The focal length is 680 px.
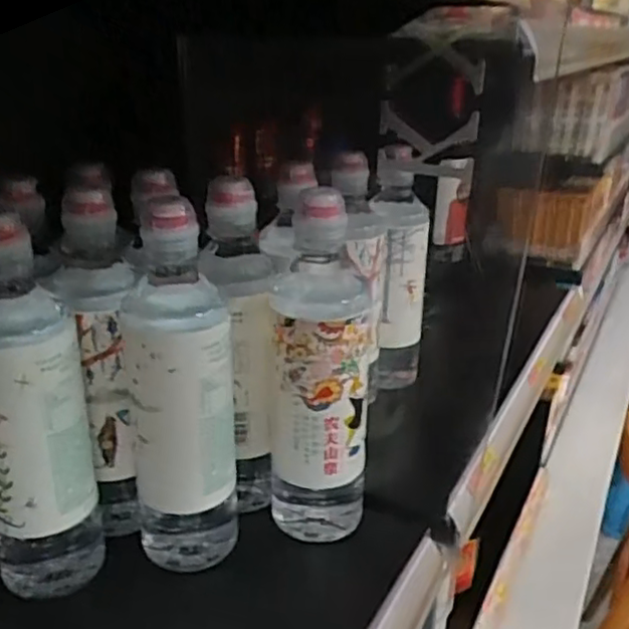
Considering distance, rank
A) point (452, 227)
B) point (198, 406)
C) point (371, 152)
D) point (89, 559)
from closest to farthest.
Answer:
1. point (198, 406)
2. point (89, 559)
3. point (371, 152)
4. point (452, 227)

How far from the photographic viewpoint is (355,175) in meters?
0.566

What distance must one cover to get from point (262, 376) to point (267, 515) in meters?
0.106

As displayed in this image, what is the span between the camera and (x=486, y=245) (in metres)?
0.934

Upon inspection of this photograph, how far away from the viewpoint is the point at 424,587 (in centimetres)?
42.6

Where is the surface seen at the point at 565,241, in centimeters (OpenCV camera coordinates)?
(33.7, -9.8, 92.9)

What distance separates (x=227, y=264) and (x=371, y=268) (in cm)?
16.3

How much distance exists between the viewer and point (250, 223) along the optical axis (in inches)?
16.68

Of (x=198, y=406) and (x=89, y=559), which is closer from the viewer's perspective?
(x=198, y=406)

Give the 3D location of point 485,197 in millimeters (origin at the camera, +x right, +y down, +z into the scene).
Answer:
(223, -152, 894)

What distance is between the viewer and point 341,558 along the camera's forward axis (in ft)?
1.480

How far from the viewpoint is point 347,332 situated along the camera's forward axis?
0.397m

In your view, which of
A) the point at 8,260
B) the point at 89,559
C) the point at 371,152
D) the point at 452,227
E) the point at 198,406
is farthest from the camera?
the point at 452,227

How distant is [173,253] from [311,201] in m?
0.083

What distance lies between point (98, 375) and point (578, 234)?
720mm

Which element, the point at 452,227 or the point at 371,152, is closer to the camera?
the point at 371,152

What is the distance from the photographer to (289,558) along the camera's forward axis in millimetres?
452

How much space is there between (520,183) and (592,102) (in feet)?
0.413

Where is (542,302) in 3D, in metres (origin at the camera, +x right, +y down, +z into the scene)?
(0.300, -0.015, 0.910)

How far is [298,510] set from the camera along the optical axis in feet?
1.537

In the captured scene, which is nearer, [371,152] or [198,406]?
[198,406]

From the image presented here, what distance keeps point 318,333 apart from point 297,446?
0.080 meters

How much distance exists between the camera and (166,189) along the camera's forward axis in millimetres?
449
